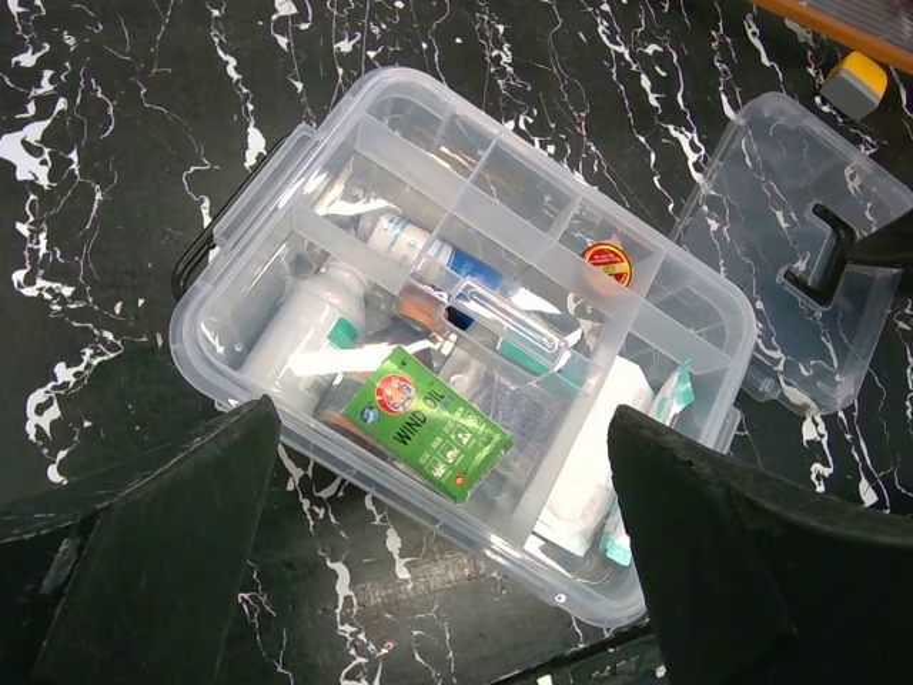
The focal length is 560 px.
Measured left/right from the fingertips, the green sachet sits 0.5 cm to the left.
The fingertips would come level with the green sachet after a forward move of 3.2 cm.
